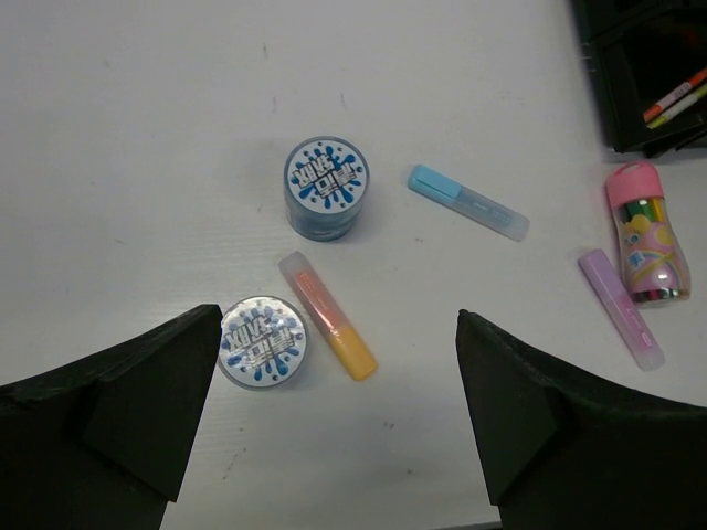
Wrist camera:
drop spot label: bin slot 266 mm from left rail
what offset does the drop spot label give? 266 mm from the left rail
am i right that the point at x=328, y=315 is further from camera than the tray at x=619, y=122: No
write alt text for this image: A gripper's dark jaws over a white table scattered with small stationery items and round tubs.
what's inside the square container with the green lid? There's no square green-lidded container here; the lidded ones are two round tubs with splat labels and a bottle with a pink cap.
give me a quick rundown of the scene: White tabletop seen from above, with two round splat-label tubs and an orange-yellow marker near the middle and a blue marker just right of them. On the right there's a purple marker beside a pink-capped bottle of colored pencils, and a black container sits in the top right corner. Dark gripper jaws come in from the bottom corners.
